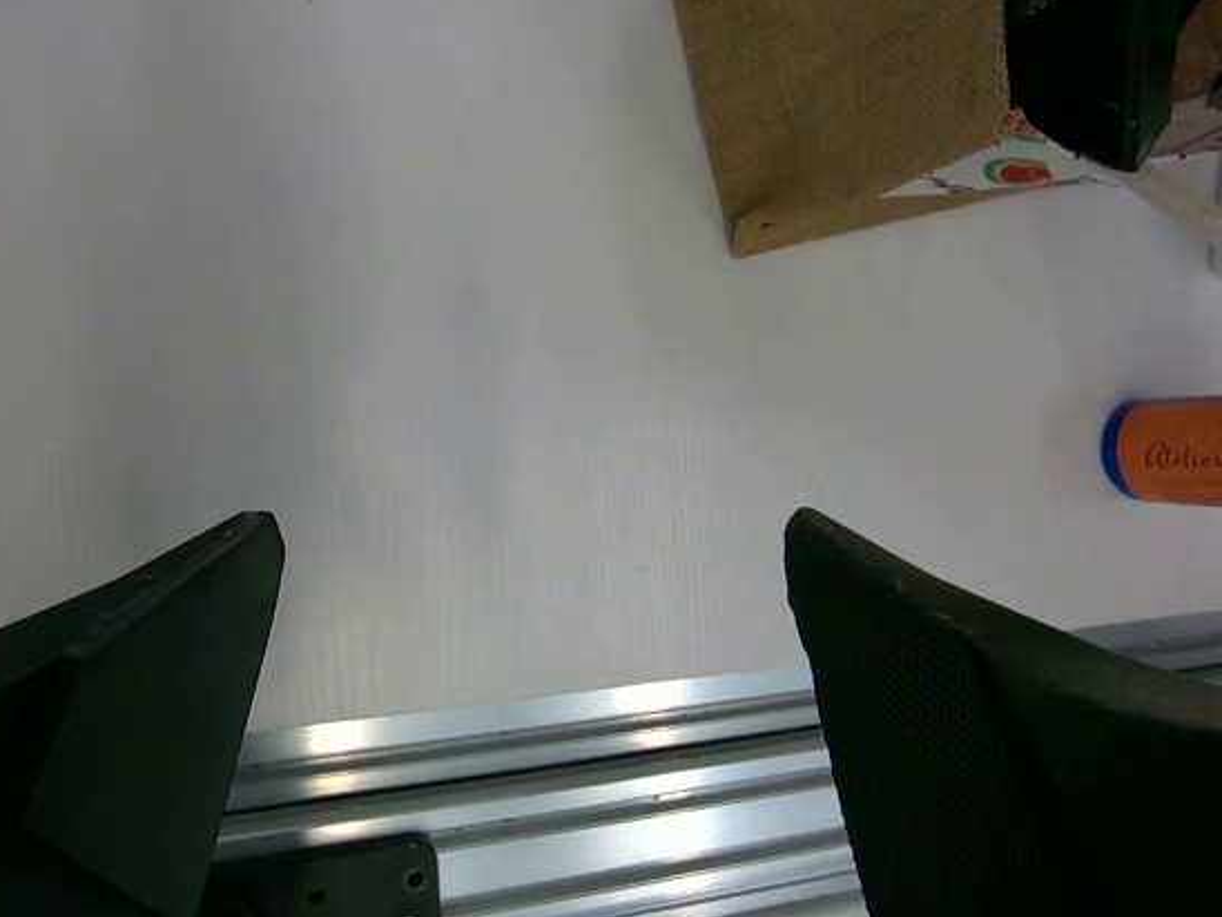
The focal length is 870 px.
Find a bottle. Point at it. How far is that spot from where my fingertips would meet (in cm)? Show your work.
Where the fingertips would meet: at (525, 533), depth: about 14.9 cm
Bottle: at (1160, 442), depth: about 43.7 cm
Forward = object depth - fingertip depth = 43.7 - 14.9 = 28.8 cm
Right of the fingertips: about 32.4 cm
Down from the fingertips: about -0.8 cm
Straight-line distance = sqrt(forward^2 + right^2 + down^2) = sqrt(28.8^2 + 32.4^2 + (-0.8)^2) = 43.4 cm
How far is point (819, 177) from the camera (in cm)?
35.2
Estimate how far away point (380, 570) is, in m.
0.366
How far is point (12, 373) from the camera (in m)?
0.331
